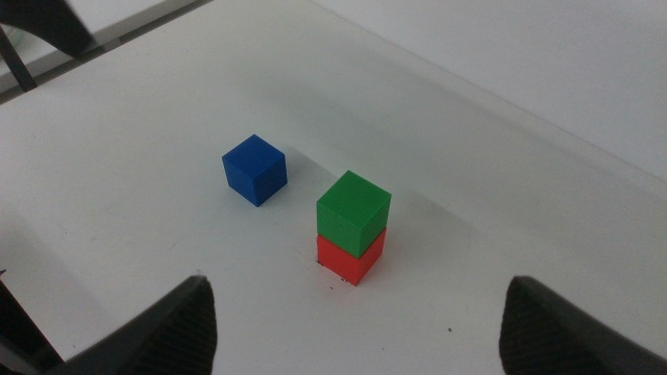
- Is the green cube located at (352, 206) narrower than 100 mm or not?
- yes
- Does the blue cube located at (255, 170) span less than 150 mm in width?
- yes
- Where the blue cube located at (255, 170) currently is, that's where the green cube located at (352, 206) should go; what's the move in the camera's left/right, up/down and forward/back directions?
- 99 mm left; 36 mm up; 90 mm forward
